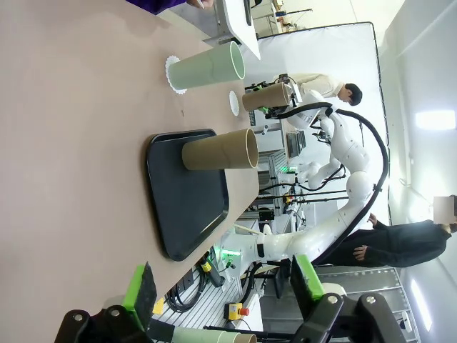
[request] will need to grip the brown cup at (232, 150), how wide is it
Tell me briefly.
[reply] 71 mm, roughly.
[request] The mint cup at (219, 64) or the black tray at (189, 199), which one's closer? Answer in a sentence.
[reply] Pretty sure it's the mint cup.
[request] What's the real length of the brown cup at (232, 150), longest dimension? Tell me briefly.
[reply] close to 169 mm
